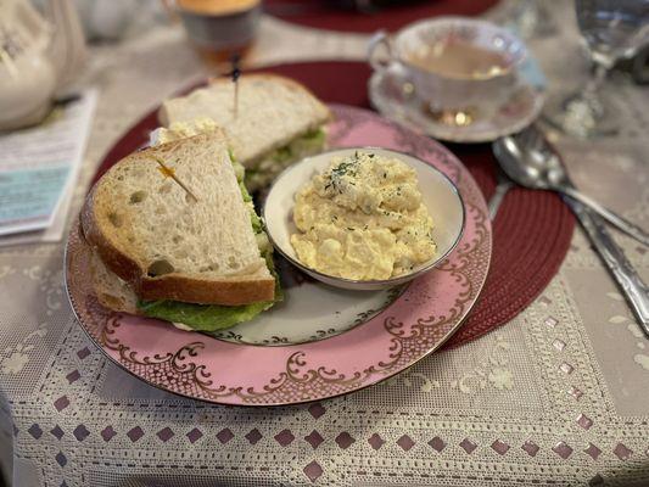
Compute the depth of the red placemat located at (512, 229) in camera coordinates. roughly 520 mm
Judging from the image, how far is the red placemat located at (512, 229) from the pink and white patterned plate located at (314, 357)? roughly 180 mm
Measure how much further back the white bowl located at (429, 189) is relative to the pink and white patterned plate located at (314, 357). roughly 74 mm
